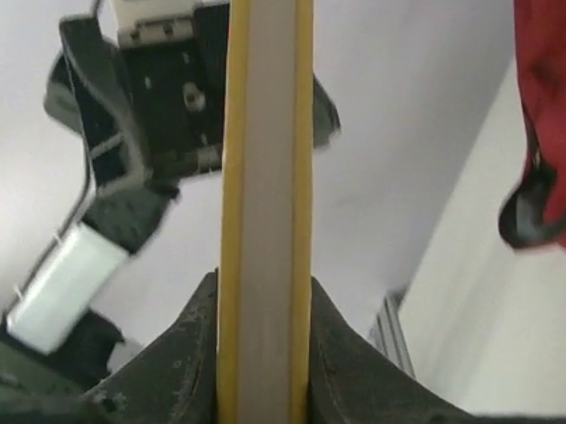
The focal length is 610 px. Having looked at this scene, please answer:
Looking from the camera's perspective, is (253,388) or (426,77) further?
(426,77)

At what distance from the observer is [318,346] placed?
0.096 meters

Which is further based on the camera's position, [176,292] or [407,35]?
[176,292]

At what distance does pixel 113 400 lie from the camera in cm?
7.3

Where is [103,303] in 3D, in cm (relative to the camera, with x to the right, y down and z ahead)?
(-28.9, 14.8, 96.4)

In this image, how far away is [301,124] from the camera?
0.315 ft

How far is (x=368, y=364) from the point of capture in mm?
89

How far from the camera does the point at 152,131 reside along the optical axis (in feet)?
1.158

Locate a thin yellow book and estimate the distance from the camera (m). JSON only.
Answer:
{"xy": [264, 90], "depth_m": 0.096}

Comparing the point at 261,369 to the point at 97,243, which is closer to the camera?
the point at 261,369

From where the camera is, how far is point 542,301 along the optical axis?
0.509m

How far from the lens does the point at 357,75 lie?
827 millimetres

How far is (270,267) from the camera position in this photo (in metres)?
0.090

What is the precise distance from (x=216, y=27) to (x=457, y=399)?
17.19 inches

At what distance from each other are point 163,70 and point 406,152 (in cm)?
55.7

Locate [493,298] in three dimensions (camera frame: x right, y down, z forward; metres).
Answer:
(0.207, 0.085, 0.599)

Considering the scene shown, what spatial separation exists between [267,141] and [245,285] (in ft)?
0.075

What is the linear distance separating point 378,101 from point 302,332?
2.557 ft
